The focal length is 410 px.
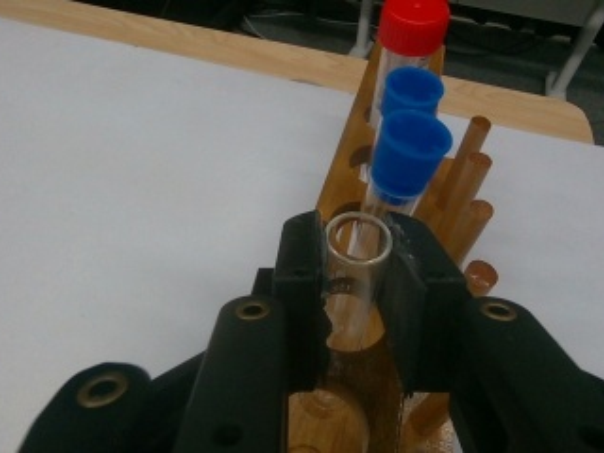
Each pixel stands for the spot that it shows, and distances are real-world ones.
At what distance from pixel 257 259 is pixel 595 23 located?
5.080 ft

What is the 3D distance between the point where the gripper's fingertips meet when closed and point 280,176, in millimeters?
159

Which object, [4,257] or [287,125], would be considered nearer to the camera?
[4,257]

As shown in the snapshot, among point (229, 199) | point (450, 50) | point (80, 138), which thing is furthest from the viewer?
point (450, 50)

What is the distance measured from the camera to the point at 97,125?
0.294 m

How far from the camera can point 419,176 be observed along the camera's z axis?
0.078 meters

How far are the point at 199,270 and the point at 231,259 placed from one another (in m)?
0.018

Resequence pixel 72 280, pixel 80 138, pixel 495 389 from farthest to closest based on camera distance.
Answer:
pixel 80 138, pixel 72 280, pixel 495 389

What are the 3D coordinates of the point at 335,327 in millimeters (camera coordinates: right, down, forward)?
(7, 22, 90)

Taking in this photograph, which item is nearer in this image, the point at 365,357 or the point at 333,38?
the point at 365,357

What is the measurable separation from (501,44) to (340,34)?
2.287 ft

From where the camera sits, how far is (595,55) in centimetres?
173.4

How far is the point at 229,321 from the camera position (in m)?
0.069

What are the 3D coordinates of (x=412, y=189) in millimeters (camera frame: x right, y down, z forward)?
(22, -7, 81)

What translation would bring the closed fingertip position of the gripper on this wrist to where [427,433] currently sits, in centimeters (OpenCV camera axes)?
(3.4, 6.9, 3.5)

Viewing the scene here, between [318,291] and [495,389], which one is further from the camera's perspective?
[318,291]

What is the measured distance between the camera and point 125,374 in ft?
0.202

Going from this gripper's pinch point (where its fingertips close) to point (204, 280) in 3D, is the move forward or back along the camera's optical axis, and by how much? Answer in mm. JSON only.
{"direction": "forward", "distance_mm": 100}

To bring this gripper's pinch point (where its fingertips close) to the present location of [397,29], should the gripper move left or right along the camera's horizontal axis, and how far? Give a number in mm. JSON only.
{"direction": "right", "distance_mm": 18}

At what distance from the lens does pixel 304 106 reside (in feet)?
1.039

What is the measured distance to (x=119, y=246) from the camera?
225 mm

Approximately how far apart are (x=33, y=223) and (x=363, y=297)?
0.722 feet

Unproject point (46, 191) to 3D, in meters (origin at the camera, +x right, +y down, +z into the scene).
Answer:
(-0.155, -0.021, 0.250)

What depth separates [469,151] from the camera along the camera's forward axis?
186mm

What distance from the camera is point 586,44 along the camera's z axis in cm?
131.0

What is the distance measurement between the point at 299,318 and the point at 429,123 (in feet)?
0.146

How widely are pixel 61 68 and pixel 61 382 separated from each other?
0.274 meters
